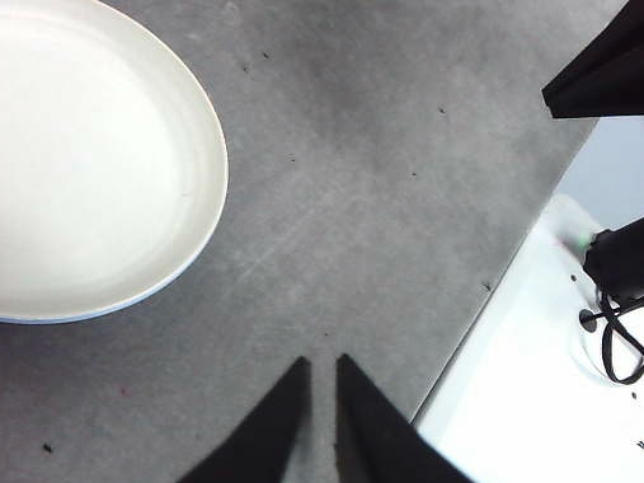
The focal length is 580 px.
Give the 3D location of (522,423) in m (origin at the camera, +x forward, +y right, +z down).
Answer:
(0.415, 0.144, 0.131)

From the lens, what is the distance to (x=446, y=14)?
22.13 inches

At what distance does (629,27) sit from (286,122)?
0.229 metres

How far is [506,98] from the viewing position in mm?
555

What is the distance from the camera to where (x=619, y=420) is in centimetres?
46.0

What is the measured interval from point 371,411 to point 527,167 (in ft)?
1.584

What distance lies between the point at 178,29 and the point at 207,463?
38.1 centimetres

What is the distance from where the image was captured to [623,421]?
461 mm

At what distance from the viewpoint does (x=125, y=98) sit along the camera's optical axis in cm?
35.5

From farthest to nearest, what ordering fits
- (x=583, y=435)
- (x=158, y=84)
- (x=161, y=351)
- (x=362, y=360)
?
1. (x=583, y=435)
2. (x=362, y=360)
3. (x=158, y=84)
4. (x=161, y=351)

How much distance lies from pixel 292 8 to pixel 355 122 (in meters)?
0.108

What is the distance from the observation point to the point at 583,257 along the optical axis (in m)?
0.519

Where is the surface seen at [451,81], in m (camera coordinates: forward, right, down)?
(0.527, 0.119, -0.146)

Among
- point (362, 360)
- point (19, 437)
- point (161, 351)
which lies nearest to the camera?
point (19, 437)

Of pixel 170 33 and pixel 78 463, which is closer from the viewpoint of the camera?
pixel 78 463

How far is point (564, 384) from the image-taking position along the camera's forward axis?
44.8cm

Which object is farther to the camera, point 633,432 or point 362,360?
point 633,432

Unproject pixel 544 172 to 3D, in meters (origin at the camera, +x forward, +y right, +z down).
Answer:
(0.540, 0.208, -0.065)

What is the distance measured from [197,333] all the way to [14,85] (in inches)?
6.83

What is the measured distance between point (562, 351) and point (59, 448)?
14.33 inches

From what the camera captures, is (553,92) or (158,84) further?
(158,84)

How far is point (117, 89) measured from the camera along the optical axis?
35.5 cm

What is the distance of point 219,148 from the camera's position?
0.339 metres
